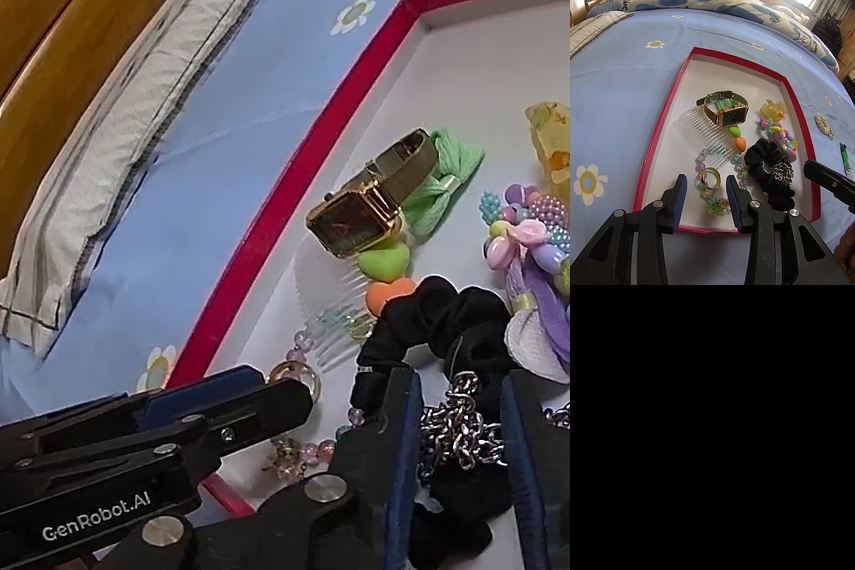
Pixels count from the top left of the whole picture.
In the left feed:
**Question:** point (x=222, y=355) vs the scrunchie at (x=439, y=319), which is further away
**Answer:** Point (x=222, y=355) is more distant.

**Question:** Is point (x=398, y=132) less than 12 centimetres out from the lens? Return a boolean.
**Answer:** false

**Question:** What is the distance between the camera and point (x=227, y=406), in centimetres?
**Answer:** Approximately 18.5 centimetres.

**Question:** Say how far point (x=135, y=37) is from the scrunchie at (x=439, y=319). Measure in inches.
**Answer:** Close to 39.3 inches.

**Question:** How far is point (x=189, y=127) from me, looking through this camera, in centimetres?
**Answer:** It's roughly 54.7 centimetres from the lens.

